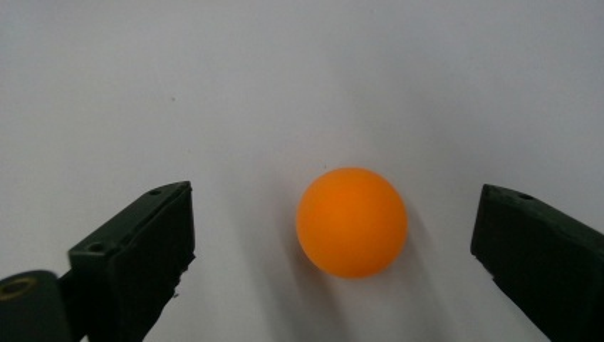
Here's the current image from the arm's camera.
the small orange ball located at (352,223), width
About 4.0 cm
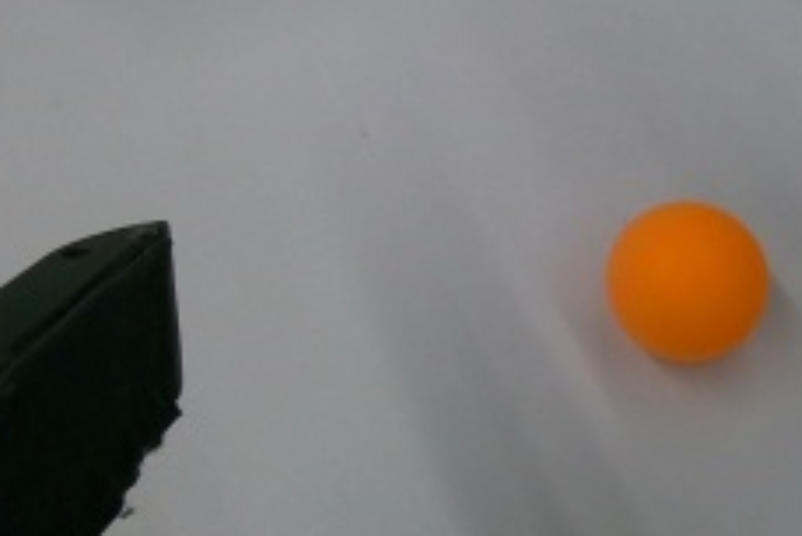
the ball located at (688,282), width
About 4.0 cm
